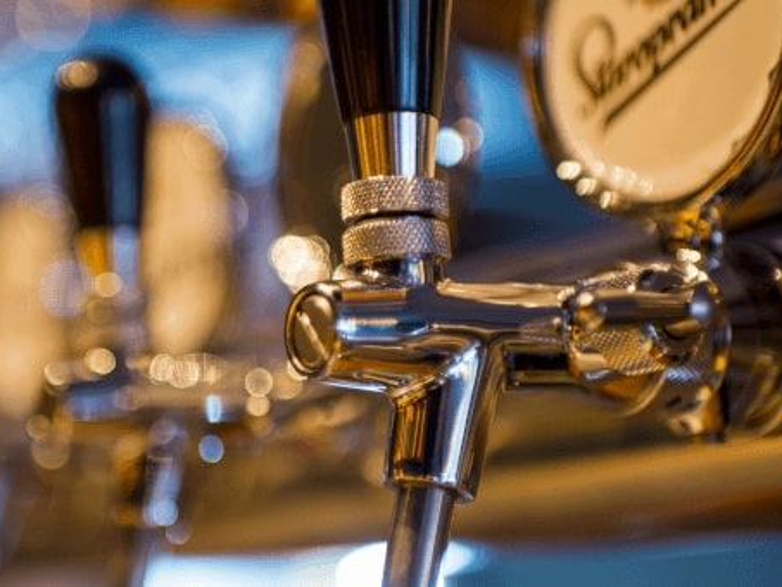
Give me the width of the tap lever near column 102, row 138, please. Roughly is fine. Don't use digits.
Twenty-nine millimetres.

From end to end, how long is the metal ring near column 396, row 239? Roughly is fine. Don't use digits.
Twenty-seven millimetres.

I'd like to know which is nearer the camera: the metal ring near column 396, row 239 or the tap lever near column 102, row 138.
The metal ring.

